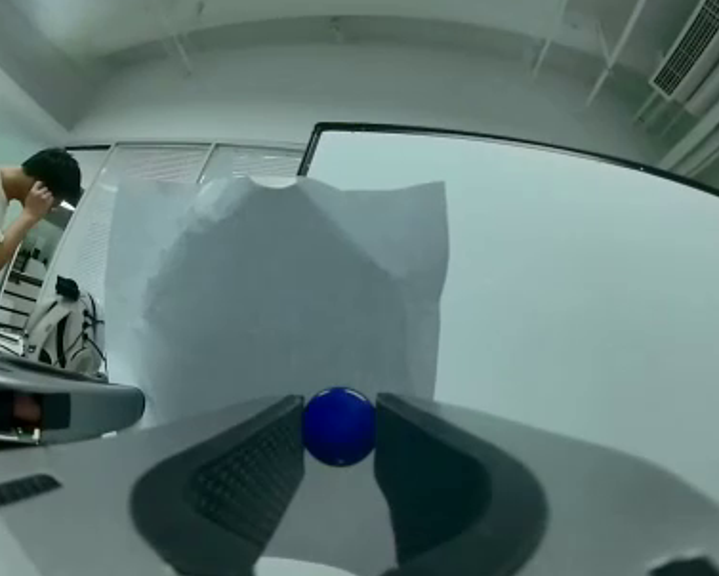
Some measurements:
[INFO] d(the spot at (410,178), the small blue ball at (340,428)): 0.41 m.
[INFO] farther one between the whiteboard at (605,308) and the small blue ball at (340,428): The whiteboard.
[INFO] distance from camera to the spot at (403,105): 1.57 m.
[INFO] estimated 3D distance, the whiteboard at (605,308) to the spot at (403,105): 1.69 m.
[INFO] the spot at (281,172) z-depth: 1.55 m.
